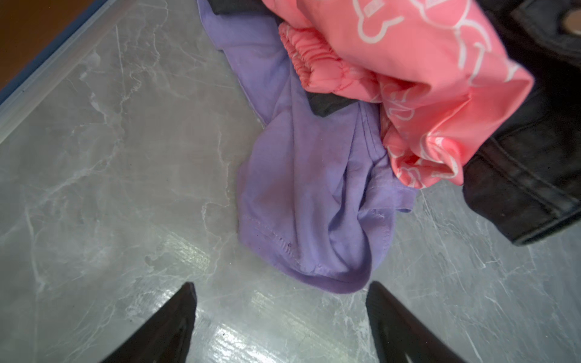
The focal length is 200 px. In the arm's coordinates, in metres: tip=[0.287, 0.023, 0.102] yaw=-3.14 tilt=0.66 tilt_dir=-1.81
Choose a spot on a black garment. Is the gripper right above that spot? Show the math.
Black garment: pixel (518, 175)
Going straight down, the gripper lands at: (265, 259)
Offset right in the image ≈ 0.146 m
Offset up in the image ≈ 0.057 m
Image right, in the arm's axes = (cos(yaw), sin(yaw)) = (cos(-3.14), sin(-3.14)) = (-1.000, -0.002)
Image up, in the arm's axes = (-sin(yaw), cos(yaw)) = (0.002, -1.000)
Move = offset right × image right + offset up × image up = 0.146 × (-1.000, -0.002) + 0.057 × (0.002, -1.000) = (-0.146, -0.057) m
Goal = tip + move = (0.287, 0.023) + (-0.146, -0.057) = (0.141, -0.034) m
Distance to move = √((-0.146)² + (-0.057)²) = 0.157 m
Lined up (within 0.02 m)? 0.157 ≥ 0.02, so no
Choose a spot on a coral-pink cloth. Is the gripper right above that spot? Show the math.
Coral-pink cloth: pixel (425, 79)
Going straight down, the gripper lands at: (265, 259)
Offset right in the image ≈ 0.058 m
Offset up in the image ≈ 0.090 m
Image right, in the arm's axes = (cos(yaw), sin(yaw)) = (cos(-3.14), sin(-3.14)) = (-1.000, -0.002)
Image up, in the arm's axes = (-sin(yaw), cos(yaw)) = (0.002, -1.000)
Move = offset right × image right + offset up × image up = 0.058 × (-1.000, -0.002) + 0.090 × (0.002, -1.000) = (-0.058, -0.090) m
Goal = tip + move = (0.287, 0.023) + (-0.058, -0.090) = (0.229, -0.067) m
Distance to move = √((-0.058)² + (-0.090)²) = 0.107 m
Lined up (within 0.02 m)? 0.107 ≥ 0.02, so no
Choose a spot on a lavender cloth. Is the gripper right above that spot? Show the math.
Lavender cloth: pixel (302, 188)
Going straight down, the gripper lands at: (265, 259)
Offset right in the image ≈ 0.026 m
Offset up in the image ≈ 0.055 m
Image right, in the arm's axes = (cos(yaw), sin(yaw)) = (cos(-3.14), sin(-3.14)) = (-1.000, -0.002)
Image up, in the arm's axes = (-sin(yaw), cos(yaw)) = (0.002, -1.000)
Move = offset right × image right + offset up × image up = 0.026 × (-1.000, -0.002) + 0.055 × (0.002, -1.000) = (-0.026, -0.055) m
Goal = tip + move = (0.287, 0.023) + (-0.026, -0.055) = (0.261, -0.032) m
Distance to move = √((-0.026)² + (-0.055)²) = 0.061 m
Lined up (within 0.02 m)? 0.061 ≥ 0.02, so no
